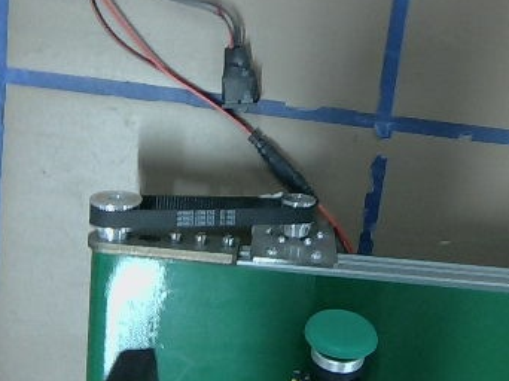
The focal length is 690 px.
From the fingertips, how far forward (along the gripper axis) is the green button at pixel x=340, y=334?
20.8 cm
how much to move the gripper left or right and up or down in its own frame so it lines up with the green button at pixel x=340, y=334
0.3 cm to the right, then 8.7 cm down
